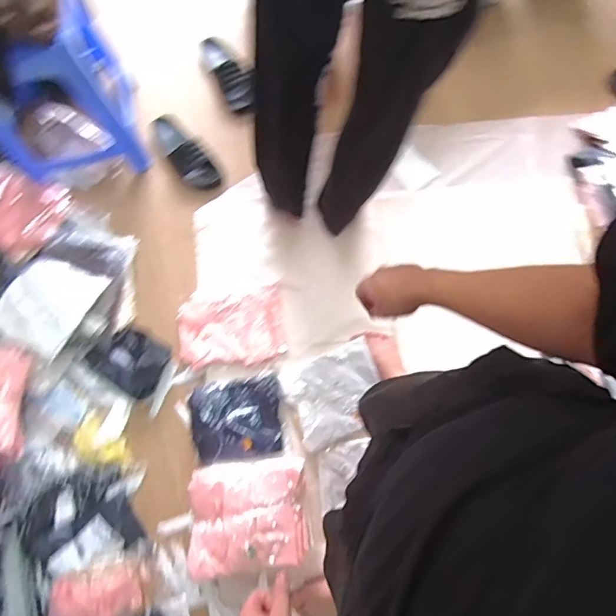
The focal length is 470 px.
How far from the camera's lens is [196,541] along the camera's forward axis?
1143 millimetres

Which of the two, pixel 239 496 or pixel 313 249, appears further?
pixel 313 249

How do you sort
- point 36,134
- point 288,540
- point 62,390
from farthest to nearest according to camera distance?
point 36,134
point 62,390
point 288,540

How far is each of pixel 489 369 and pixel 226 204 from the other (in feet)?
3.48

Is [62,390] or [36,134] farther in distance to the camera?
[36,134]

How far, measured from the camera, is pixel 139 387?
1.28 metres

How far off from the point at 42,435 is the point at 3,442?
0.18m

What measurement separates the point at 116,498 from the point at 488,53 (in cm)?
167.0

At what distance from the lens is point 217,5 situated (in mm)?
1405

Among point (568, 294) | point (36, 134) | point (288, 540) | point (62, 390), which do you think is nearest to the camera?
point (568, 294)

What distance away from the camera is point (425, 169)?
1.44 m

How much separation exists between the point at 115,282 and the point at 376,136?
31.66 inches

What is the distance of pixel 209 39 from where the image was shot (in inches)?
57.42

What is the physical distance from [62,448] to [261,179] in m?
0.92

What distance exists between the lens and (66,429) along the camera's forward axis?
125.1cm

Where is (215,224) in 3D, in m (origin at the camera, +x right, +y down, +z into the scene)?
(-0.277, -0.250, 1.419)

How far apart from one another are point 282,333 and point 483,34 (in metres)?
1.10

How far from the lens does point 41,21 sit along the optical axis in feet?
3.10

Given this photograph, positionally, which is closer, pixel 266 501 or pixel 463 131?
pixel 266 501

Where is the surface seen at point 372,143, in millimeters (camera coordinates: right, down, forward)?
(137, -349, 1005)

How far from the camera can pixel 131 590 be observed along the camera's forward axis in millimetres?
1153

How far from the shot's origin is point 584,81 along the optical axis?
4.892 ft

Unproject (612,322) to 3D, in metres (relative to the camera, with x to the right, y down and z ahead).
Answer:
(0.207, 0.010, 0.322)
